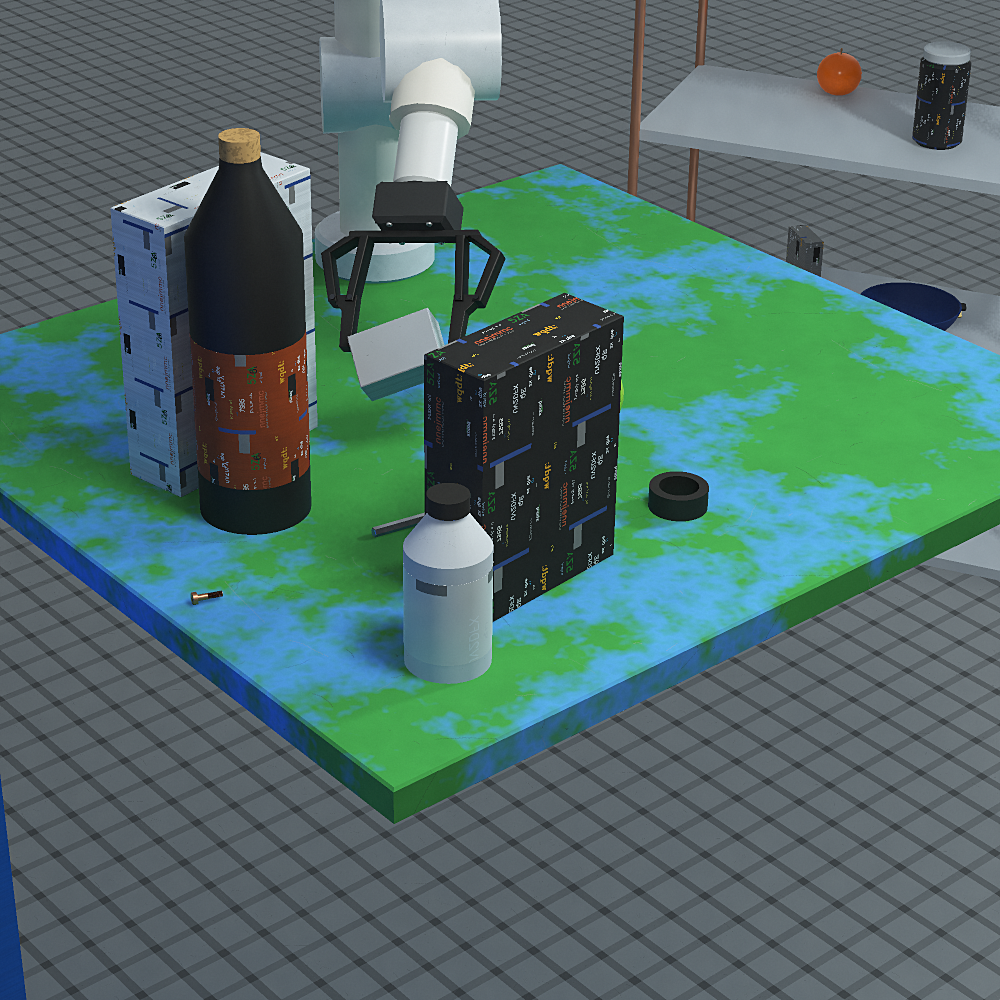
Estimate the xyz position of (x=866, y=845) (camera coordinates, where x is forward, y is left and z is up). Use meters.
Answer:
(2.959, -0.473, -0.446)

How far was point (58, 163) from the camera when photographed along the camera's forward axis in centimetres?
499.0

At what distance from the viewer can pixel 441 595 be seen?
5.152 feet

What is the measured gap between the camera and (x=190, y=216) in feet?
5.69

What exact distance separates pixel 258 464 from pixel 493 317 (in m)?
0.44

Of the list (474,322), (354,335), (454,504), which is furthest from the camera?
(474,322)

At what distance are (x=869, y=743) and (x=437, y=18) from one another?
5.150 ft

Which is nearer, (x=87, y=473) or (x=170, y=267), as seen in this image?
(x=170, y=267)

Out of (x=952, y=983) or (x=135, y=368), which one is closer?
(x=135, y=368)

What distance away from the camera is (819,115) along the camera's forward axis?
11.391 ft

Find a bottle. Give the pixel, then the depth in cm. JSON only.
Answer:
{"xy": [248, 347], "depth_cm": 170.1}

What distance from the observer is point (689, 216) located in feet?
12.44

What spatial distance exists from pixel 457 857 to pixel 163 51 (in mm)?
3232

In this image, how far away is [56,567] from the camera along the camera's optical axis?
11.576ft

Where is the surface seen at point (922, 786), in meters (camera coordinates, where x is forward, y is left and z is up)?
(3.071, -0.566, -0.384)

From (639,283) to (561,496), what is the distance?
0.57m

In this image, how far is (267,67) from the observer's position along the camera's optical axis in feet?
18.22

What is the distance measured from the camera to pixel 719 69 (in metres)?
3.65
